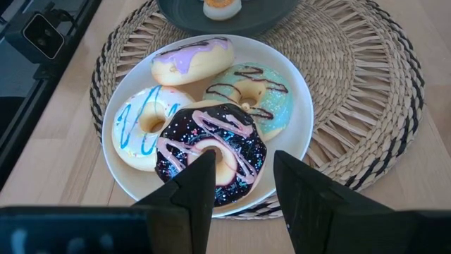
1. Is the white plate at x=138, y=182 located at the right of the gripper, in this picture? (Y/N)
N
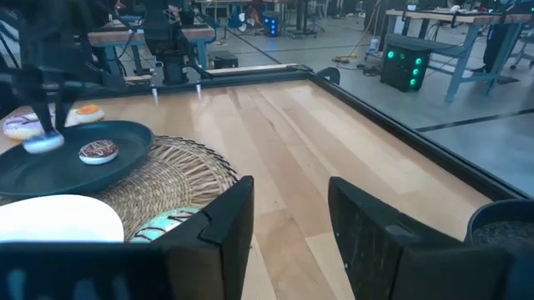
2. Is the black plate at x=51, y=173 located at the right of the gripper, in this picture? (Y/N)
N
